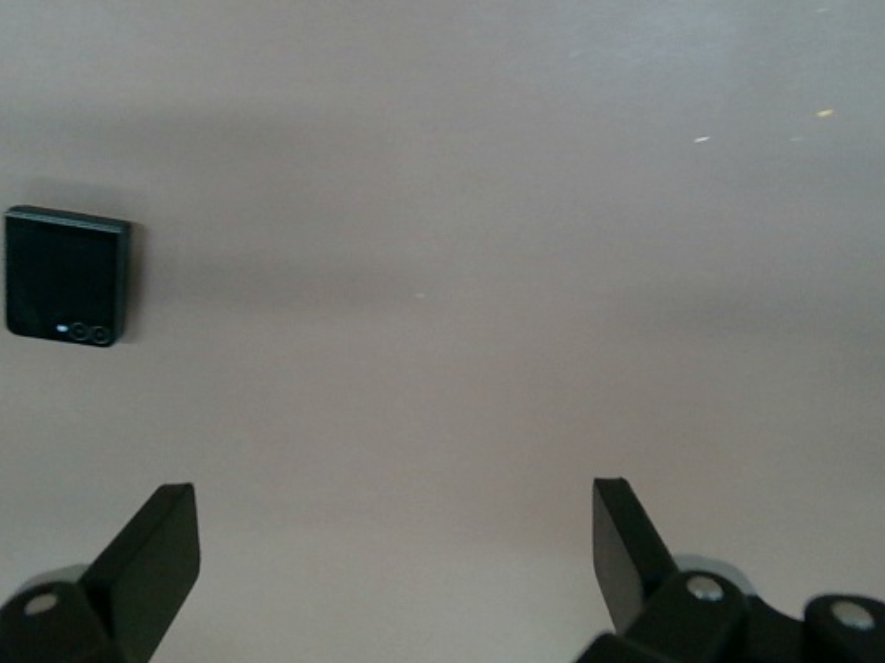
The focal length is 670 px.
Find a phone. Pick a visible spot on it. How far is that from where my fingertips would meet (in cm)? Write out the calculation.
Where the fingertips would meet: pixel (395, 493), depth ≈ 16.4 cm
Phone: pixel (68, 275), depth ≈ 41.4 cm
Ahead = object depth - fingertip depth = 41.4 - 16.4 = 25.0 cm
Right of the fingertips ≈ -22.0 cm
Down from the fingertips ≈ -4.4 cm
Distance = √(ahead² + right² + down²) = √(25.0² + (-22.0)² + (-4.4)²) = 33.6 cm
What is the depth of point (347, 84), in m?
0.412
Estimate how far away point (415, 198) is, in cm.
43.2
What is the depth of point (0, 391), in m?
0.457
